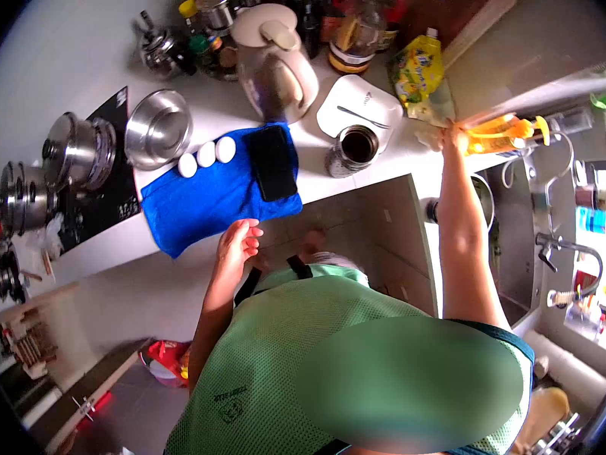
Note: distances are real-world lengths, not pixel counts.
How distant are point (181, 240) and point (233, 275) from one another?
0.226 m

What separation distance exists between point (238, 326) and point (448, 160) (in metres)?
0.455

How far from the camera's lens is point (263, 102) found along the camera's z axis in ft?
1.251

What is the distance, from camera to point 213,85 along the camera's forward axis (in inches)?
18.38

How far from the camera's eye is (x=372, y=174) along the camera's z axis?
1.623 feet

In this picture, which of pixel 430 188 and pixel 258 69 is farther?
pixel 430 188

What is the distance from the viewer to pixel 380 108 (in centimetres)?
45.0

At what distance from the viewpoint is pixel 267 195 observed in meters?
0.480

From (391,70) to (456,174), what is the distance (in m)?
0.301

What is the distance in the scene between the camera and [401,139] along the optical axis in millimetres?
475

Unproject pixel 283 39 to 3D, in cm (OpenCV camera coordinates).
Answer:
(-2.5, -20.9, 19.9)

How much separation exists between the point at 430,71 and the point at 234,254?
49.1 centimetres

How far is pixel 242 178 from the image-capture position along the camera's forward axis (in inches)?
19.09

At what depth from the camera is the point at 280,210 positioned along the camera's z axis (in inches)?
19.26

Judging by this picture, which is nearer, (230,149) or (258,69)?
(258,69)

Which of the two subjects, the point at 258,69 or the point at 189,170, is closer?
the point at 258,69

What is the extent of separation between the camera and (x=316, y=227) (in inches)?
51.69

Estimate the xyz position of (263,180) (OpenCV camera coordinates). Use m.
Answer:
(-0.083, -0.097, 0.475)

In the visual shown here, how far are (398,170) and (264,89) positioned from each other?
1.108 ft

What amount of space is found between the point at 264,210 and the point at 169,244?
0.874 feet

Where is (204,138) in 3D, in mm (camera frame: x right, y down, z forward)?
(-231, -202, 480)
